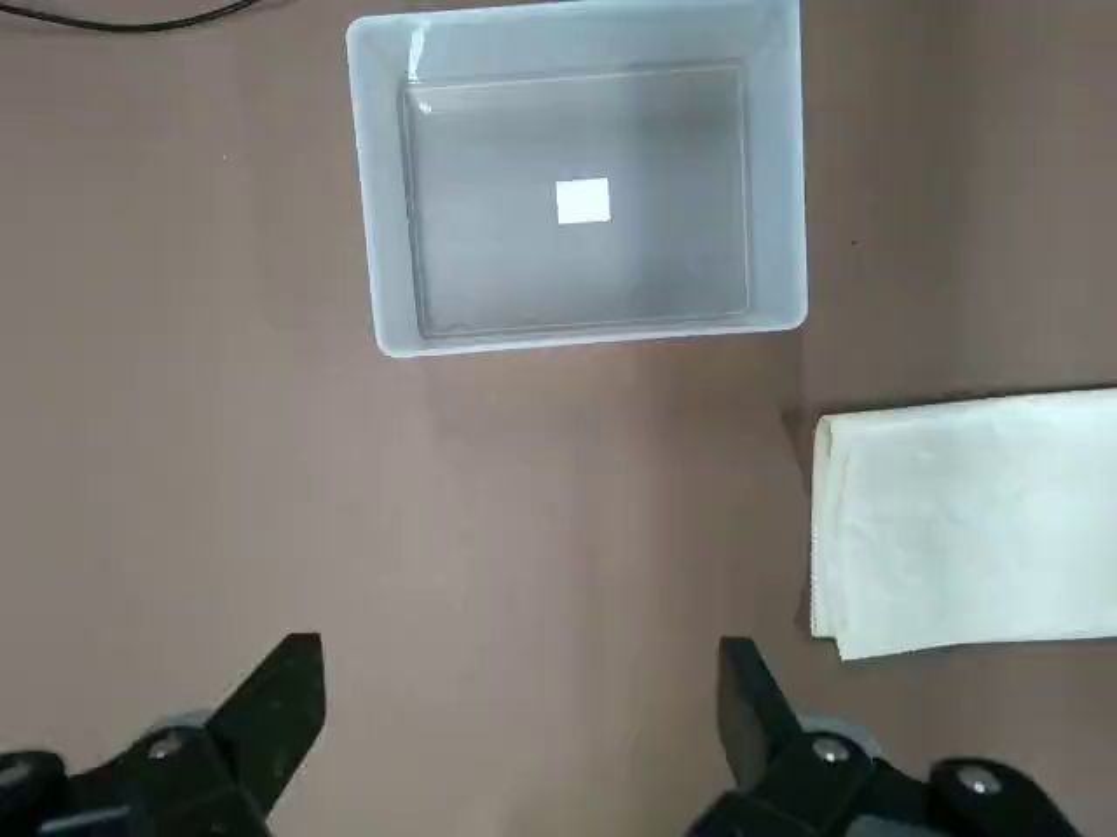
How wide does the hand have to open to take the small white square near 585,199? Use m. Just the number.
0.047

